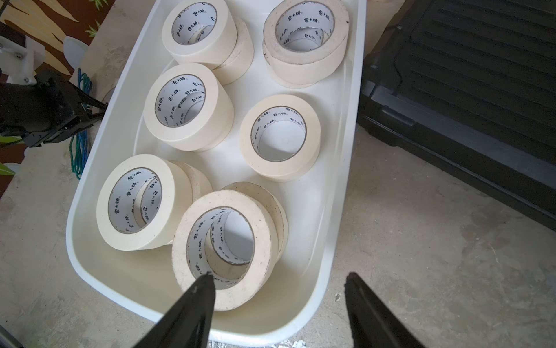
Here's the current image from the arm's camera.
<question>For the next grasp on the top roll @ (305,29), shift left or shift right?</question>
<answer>right</answer>
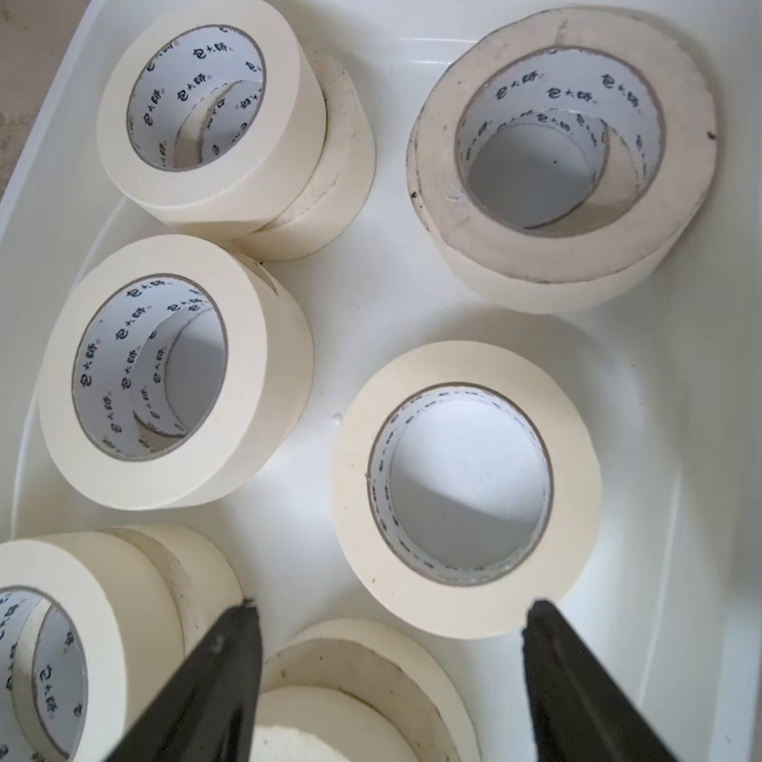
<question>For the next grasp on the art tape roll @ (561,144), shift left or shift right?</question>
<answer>right</answer>
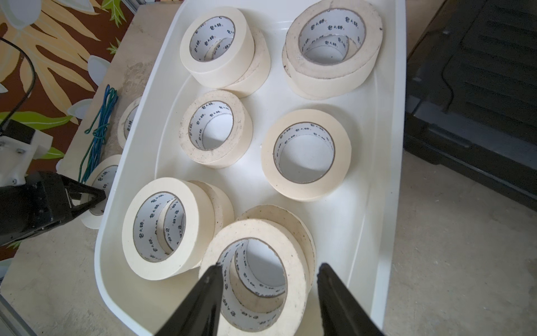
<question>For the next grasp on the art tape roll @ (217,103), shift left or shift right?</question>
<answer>left</answer>
